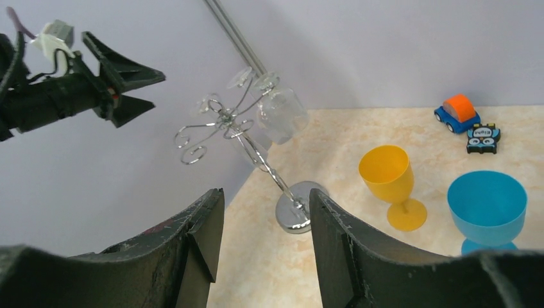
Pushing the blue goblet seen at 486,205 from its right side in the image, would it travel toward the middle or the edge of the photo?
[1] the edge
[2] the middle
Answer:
[2] the middle
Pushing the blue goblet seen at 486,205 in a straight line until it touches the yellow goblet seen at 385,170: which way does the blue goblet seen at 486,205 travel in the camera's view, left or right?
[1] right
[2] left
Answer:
[2] left
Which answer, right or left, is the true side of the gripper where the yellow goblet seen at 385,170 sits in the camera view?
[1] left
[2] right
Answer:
[2] right
